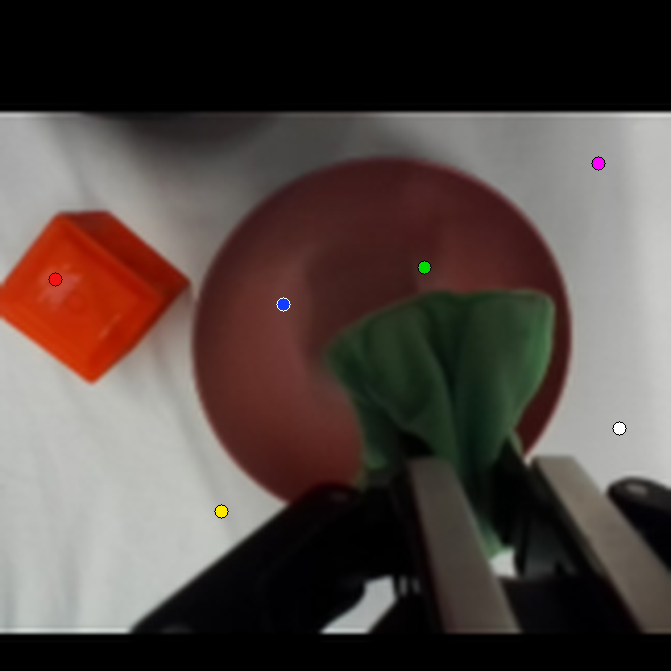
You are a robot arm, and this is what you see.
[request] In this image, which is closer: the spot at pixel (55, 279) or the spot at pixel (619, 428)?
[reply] spot at pixel (55, 279)
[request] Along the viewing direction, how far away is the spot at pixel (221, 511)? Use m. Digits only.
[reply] 0.311
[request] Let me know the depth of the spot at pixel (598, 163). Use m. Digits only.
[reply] 0.271
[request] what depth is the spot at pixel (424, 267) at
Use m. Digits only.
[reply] 0.274
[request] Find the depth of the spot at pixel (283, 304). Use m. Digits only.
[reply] 0.272
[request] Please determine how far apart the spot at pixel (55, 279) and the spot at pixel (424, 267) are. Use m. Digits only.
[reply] 0.178
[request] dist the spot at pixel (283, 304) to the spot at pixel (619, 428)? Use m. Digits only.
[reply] 0.223
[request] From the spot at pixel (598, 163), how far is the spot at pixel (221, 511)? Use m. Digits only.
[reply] 0.296
